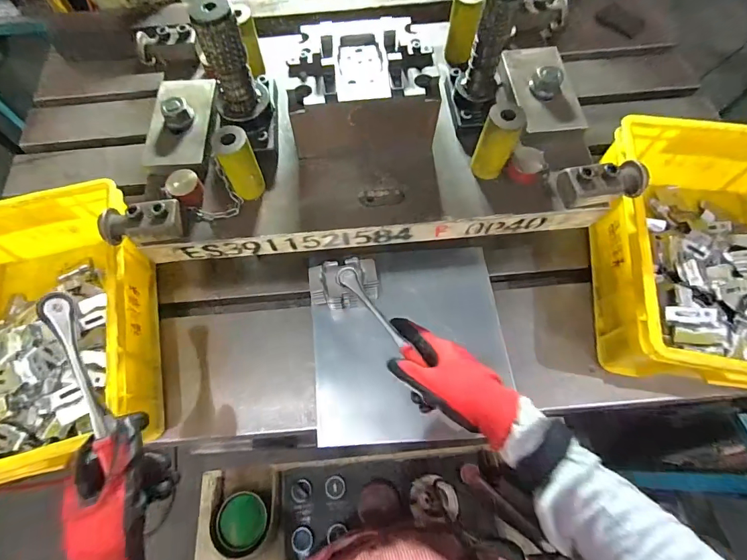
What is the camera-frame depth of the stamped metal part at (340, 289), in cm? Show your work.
Edge pixels: (308, 283), (379, 283)
Physical span across the view ≈ 9.8 cm
Span in pixels = 379 - 308 = 71 px
Focal length ≈ 420 px
Depth = focal length · physical span / span in pixels = 420 · 9.8 / 71 = 58.0 cm
